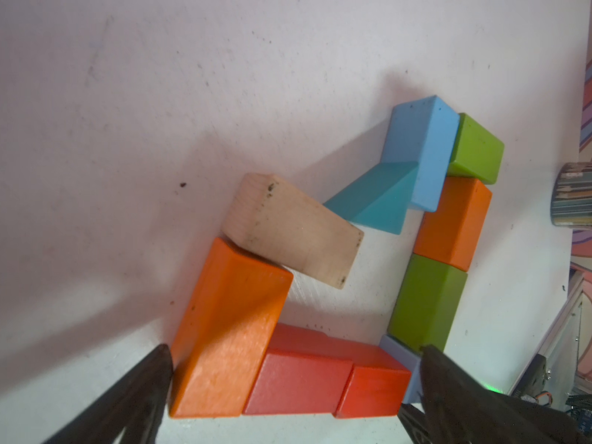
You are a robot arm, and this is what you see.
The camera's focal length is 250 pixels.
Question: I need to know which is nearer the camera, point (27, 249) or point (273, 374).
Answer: point (27, 249)

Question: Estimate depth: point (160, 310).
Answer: 10.8cm

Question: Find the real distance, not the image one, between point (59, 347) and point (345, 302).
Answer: 14.3cm

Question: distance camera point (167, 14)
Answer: 9.1cm

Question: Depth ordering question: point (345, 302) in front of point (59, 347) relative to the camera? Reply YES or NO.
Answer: NO

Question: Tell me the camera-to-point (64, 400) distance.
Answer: 9.6cm

